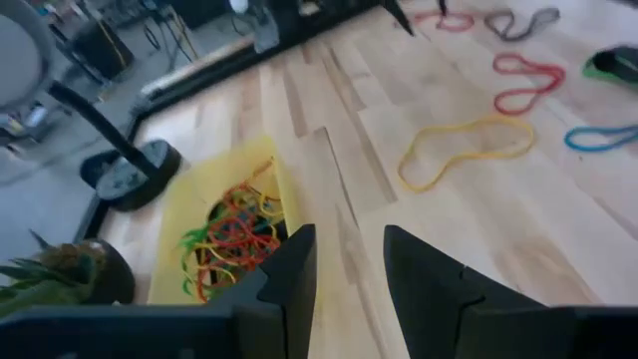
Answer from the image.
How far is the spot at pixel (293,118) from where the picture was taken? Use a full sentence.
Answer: The spot at pixel (293,118) sits 46.1 cm from the camera.
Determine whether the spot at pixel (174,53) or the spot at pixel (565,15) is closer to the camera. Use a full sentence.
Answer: Comparing the spot at pixel (174,53) with the spot at pixel (565,15), the nearer to the camera is the spot at pixel (565,15).
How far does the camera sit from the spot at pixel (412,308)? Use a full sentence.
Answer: The distance between the lens and the spot at pixel (412,308) is 8.1 cm.
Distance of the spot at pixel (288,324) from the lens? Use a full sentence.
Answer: The distance between the lens and the spot at pixel (288,324) is 6.1 cm.
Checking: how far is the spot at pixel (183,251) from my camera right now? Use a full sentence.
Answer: In camera coordinates, the spot at pixel (183,251) has a depth of 30.5 cm.
